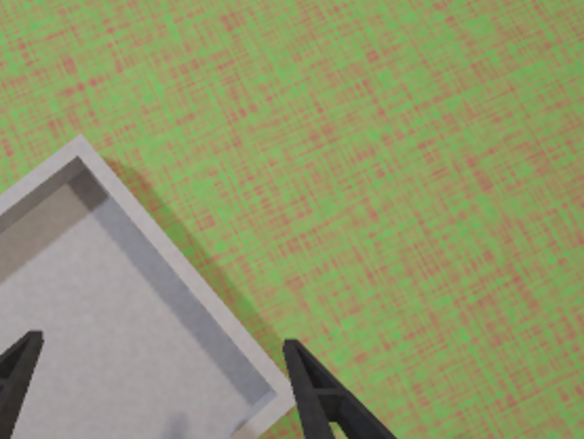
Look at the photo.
The spot at pixel (553, 77) or the tray located at (91, 387), which one's closer?
tray located at (91, 387)

Work out how far the spot at pixel (24, 7) is from the camera's viewpoint. Give it in cm. Just the number.
20.4

Find the depth of the spot at pixel (256, 321). Give it in cm. Just the number.
19.5

Need depth of the spot at pixel (342, 30) from the camera. Give it in cm. Just the number.
24.0

Say how far the spot at pixel (24, 7) is from the tray located at (91, 387). Give it in cm. Just the number.
17.7

